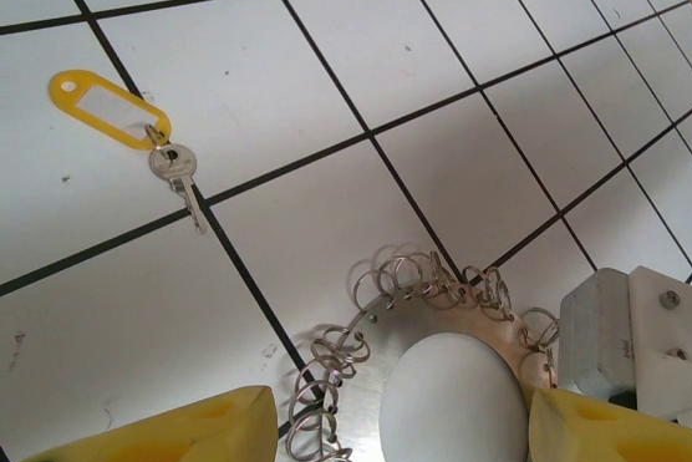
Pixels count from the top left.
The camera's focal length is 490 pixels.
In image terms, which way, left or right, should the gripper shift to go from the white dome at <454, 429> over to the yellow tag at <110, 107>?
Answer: left
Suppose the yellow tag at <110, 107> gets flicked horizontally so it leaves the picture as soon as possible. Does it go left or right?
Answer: left
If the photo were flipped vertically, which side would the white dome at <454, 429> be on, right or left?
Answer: right
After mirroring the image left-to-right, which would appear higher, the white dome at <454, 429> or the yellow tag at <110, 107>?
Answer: the yellow tag
